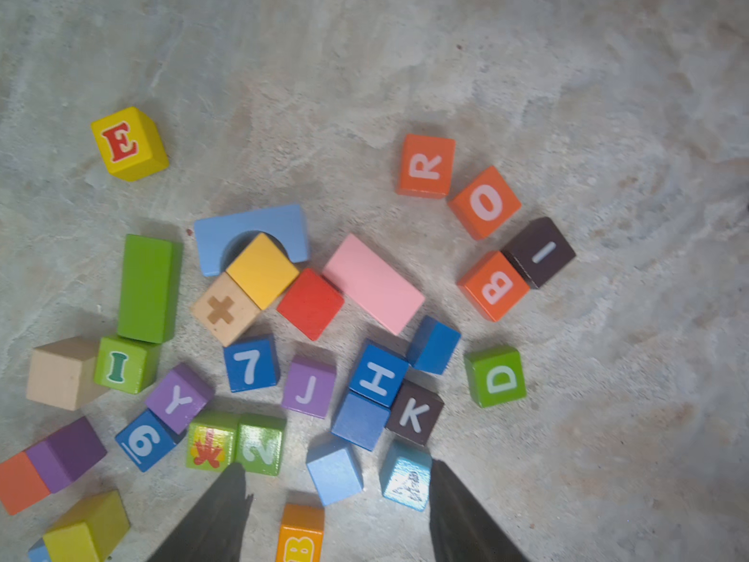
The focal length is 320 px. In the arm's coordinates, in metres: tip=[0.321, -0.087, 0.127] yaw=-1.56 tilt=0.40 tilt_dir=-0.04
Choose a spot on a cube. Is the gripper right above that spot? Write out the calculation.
Cube: at (404, 478)
Going straight down, the gripper lands at: (337, 358)
Error right in the picture ≈ 0.041 m
Error up in the picture ≈ -0.066 m
Picture right, in the arm's axes = (cos(yaw), sin(yaw)) = (cos(-1.56), sin(-1.56)) = (0.011, -1.000)
Picture up, in the arm's axes = (-sin(yaw), cos(yaw)) = (1.000, 0.011)
Move = error right × picture right + error up × picture up = 0.041 × (0.011, -1.000) + (-0.066) × (1.000, 0.011) = (-0.066, -0.042) m
Target = tip + move = (0.321, -0.087) + (-0.066, -0.042) = (0.255, -0.129) m
Length of the move = √((-0.066)² + (-0.042)²) = 0.078 m
Lined up (within 0.02 m)? 0.078 ≥ 0.02, so no
